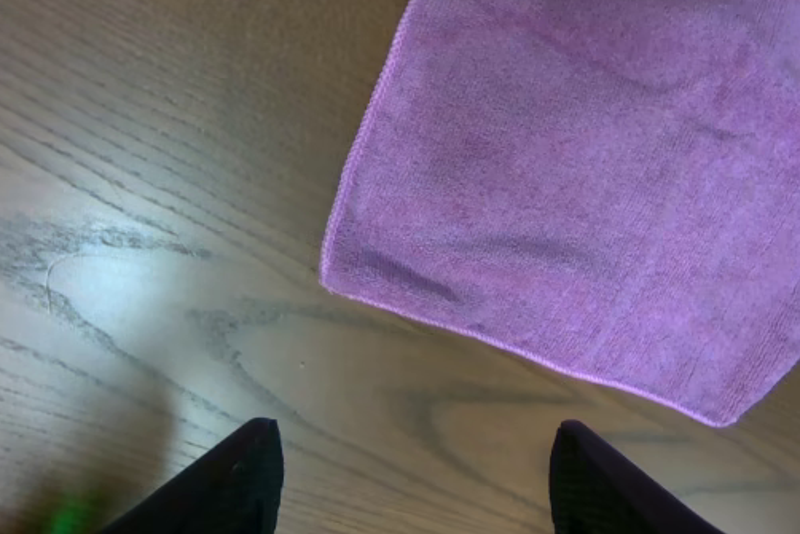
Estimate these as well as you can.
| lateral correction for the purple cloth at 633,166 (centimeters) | 11 right |
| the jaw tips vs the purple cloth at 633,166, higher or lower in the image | lower |
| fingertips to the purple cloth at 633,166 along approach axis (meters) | 0.19 |
